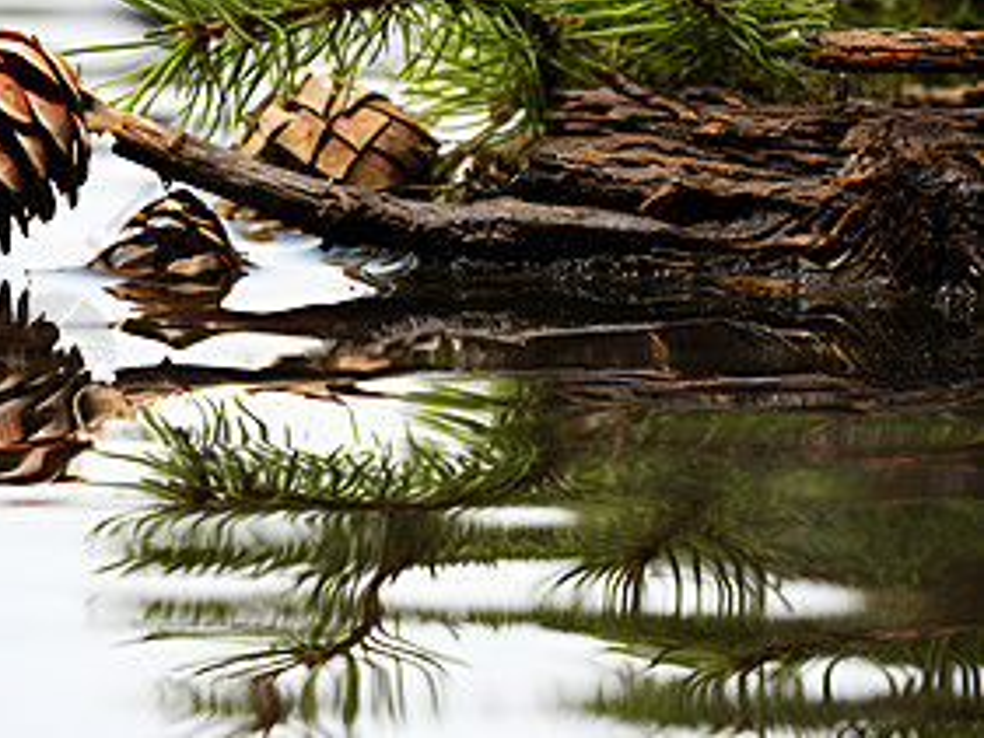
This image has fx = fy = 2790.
Less than 0.44 metres between the lens and the wooden log at (383,208)?
Answer:
Nope
Tell me the distance from the viewpoint to the spot at pixel (484,466). Round it.
Answer:
About 0.49 metres
i need the depth for the spot at pixel (926,225)
Round it.
Answer:
About 0.60 metres
The spot at pixel (586,57) is it farther from camera than the spot at pixel (484,533)?
Answer:
Yep
Give an estimate of the distance between the spot at pixel (926,225) and the wooden log at (383,208). Round it.
Answer:
About 0.12 metres
In the actual world, the spot at pixel (586,57) is how far from the spot at pixel (484,533)? Round it.
Answer:
About 0.22 metres
